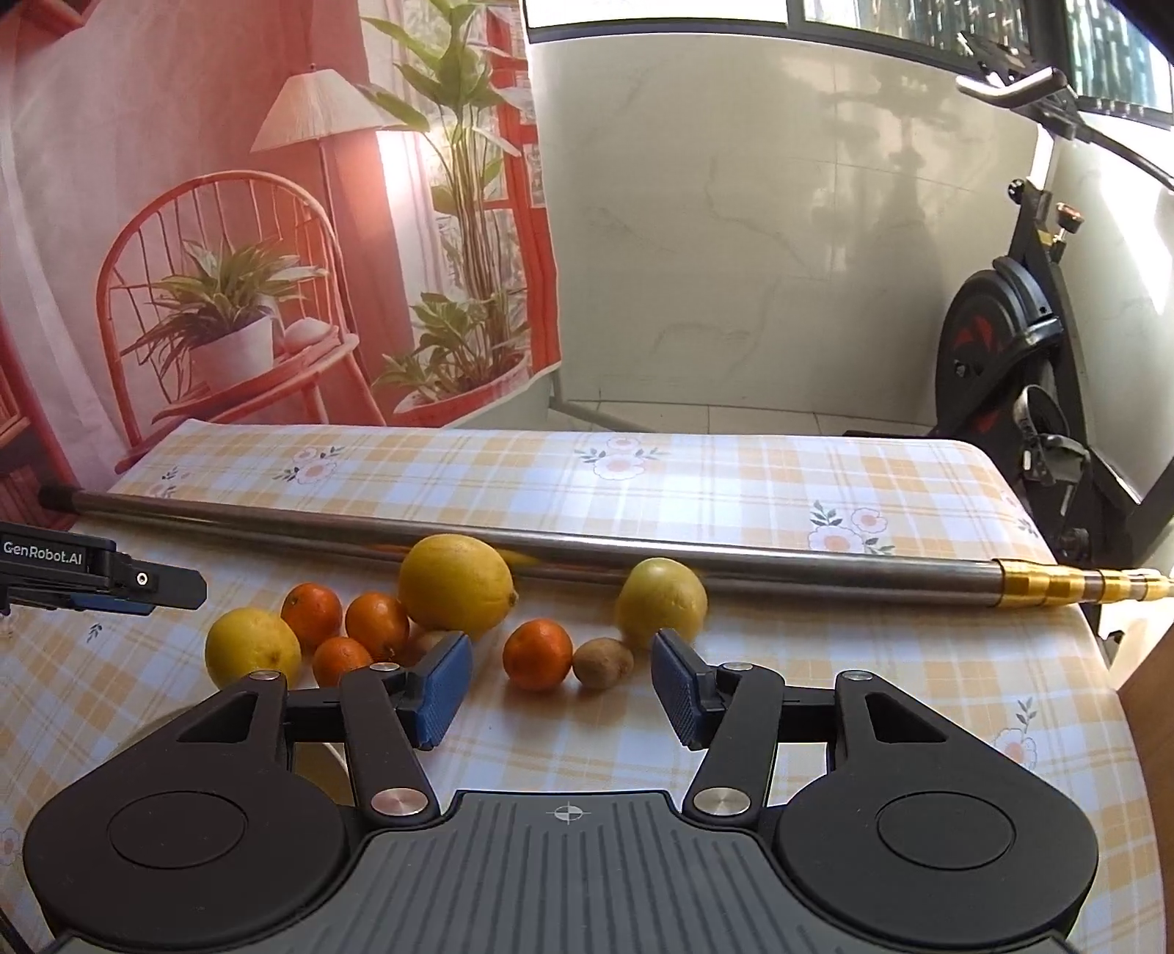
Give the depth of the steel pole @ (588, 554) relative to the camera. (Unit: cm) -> 30.5cm
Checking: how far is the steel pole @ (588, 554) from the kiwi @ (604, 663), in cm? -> 7.2cm
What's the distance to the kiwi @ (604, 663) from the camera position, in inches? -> 9.9in
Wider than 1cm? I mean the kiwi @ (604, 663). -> yes
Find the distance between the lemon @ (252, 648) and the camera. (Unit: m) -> 0.240m
